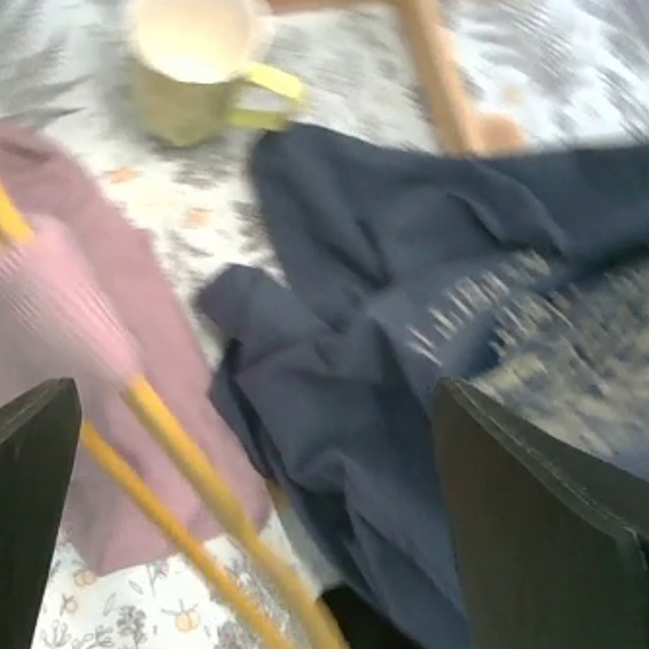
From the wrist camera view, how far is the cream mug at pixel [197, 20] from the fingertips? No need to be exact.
~38 cm
